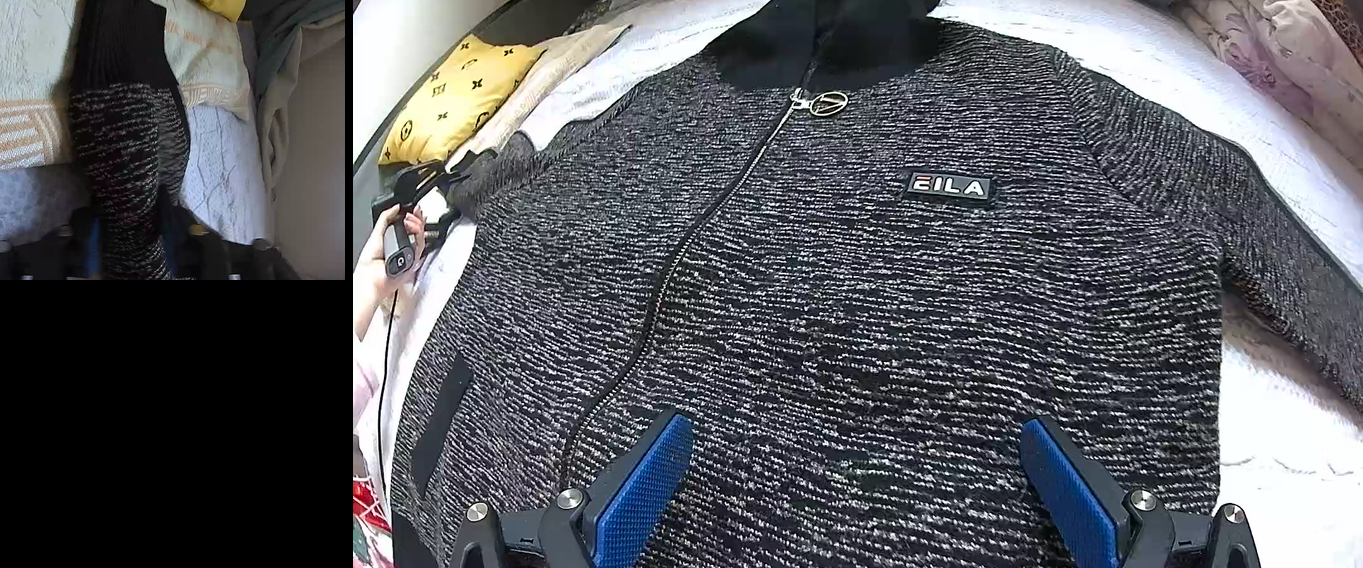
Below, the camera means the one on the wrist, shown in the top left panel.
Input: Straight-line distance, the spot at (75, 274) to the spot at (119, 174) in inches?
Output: 1.7 inches
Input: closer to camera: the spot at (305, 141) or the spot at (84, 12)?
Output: the spot at (84, 12)
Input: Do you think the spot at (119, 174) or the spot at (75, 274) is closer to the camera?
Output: the spot at (75, 274)
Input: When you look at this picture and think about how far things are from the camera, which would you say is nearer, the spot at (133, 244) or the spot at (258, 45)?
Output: the spot at (133, 244)
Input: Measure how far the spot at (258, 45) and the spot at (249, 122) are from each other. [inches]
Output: 10.2 inches
